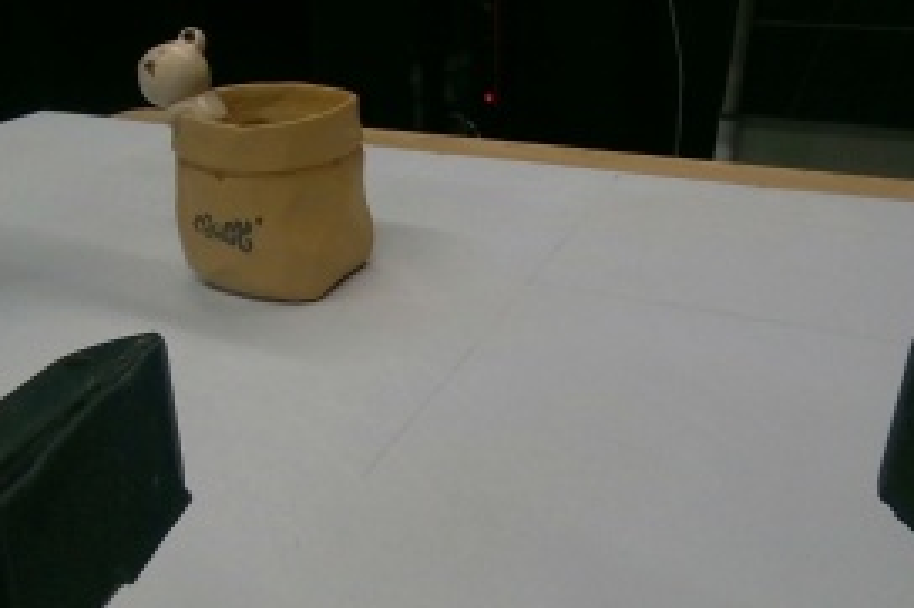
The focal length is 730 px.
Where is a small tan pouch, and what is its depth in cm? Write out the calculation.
Position in the image: (273, 213)
Edges: (175, 197), (360, 188)
Size in pixels = √((360 - 175)² + (197 - 188)²) = 185 px
Real size ≈ 7.7 cm
Depth = focal length · real size / size in pixels = 730 · 7.7 / 185 = 30.4 cm
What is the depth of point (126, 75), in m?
1.495
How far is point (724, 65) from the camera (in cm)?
156.2
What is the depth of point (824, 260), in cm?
32.5
